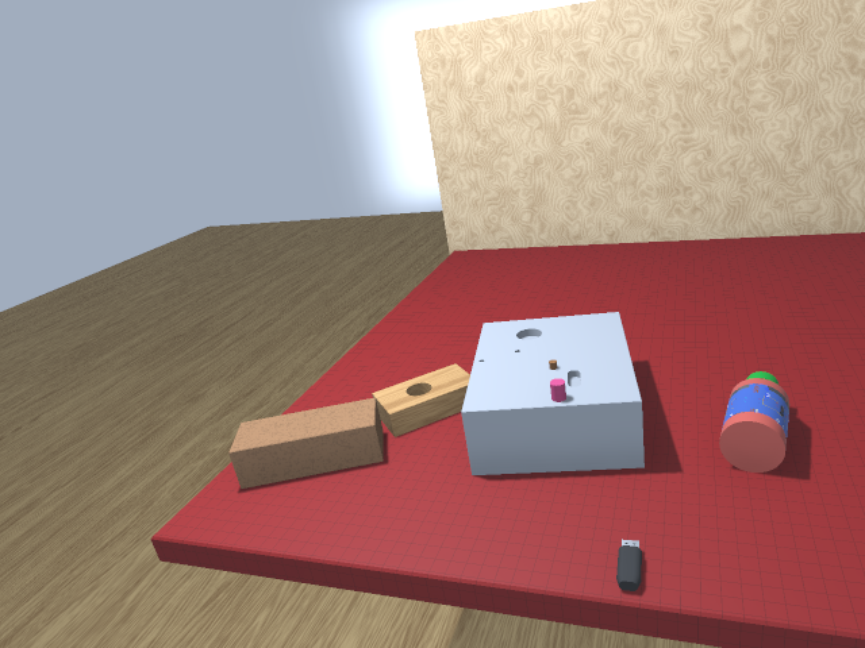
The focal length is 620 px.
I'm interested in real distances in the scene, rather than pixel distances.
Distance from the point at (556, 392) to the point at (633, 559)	15.2 cm
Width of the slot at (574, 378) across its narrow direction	1.2 cm
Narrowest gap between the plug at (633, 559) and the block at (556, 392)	9.8 cm
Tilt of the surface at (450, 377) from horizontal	0 deg
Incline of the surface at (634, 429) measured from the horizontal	90 deg
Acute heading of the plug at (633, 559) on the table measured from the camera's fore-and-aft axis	23 deg
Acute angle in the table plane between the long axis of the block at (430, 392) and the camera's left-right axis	24 deg
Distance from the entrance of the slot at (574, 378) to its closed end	0.7 cm
